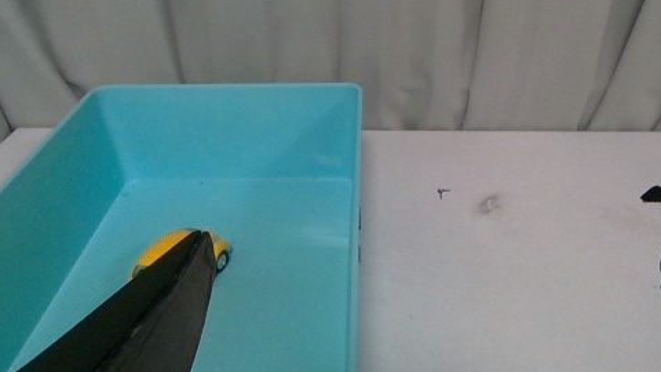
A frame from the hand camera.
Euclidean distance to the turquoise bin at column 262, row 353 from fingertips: 31.3 cm
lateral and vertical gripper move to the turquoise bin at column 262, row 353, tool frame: left by 8.6 cm, down by 25.3 cm
